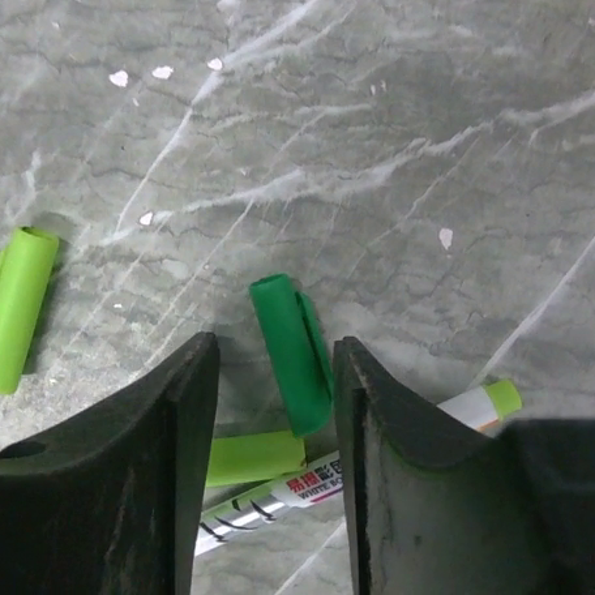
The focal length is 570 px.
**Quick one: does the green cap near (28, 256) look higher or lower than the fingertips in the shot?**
higher

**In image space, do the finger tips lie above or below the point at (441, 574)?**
above

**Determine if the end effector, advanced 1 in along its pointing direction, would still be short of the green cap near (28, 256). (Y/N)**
N

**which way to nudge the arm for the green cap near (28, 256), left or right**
left

